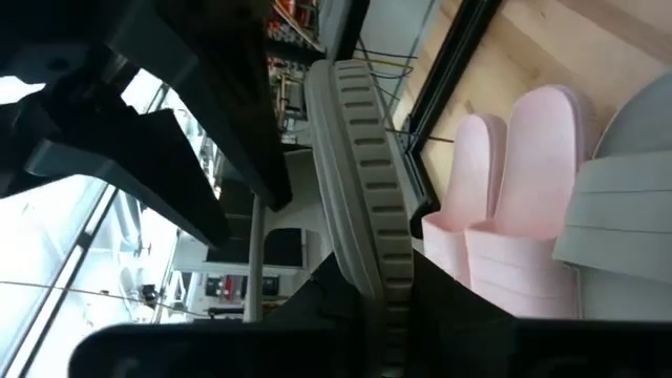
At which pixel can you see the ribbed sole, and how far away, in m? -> <361, 210>, 0.075 metres
